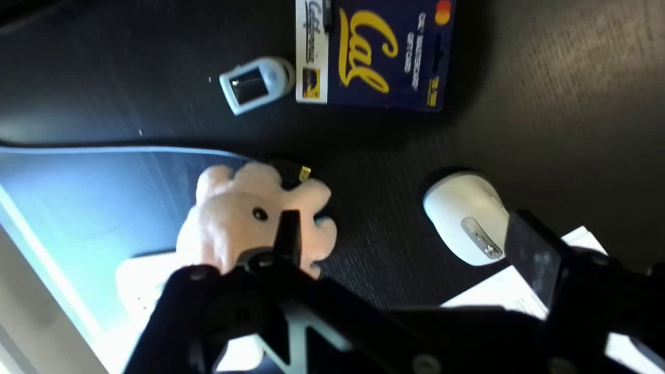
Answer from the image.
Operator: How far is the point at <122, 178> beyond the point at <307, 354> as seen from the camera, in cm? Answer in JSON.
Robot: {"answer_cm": 35.1}
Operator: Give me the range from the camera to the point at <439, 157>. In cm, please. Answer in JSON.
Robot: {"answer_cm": 35.1}
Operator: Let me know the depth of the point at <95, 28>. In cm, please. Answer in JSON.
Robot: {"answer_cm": 38.8}
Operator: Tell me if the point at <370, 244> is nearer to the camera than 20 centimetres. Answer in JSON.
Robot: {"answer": false}
